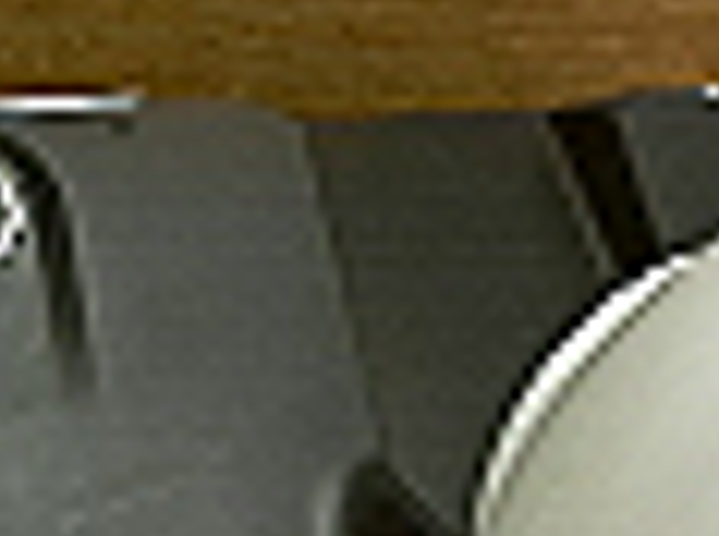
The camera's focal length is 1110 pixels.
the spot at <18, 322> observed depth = 46 cm
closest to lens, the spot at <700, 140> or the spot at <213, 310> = The spot at <213, 310>
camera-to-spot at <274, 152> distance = 54 cm
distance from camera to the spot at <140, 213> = 50 cm
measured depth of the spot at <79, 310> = 47 cm
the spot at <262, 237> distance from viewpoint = 52 cm
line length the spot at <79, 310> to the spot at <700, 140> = 38 cm
